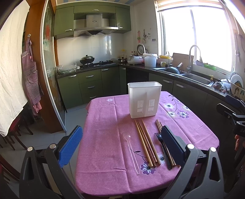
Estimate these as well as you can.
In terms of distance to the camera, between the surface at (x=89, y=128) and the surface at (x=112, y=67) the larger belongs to the surface at (x=112, y=67).
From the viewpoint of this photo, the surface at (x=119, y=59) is 2.08 m away.
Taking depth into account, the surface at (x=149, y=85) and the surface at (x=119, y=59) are 1.89 m apart.
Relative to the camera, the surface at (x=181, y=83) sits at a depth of 0.80 m.
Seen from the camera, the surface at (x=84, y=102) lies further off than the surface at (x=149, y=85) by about 1.45 m.
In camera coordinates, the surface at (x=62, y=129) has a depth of 1.24 m.
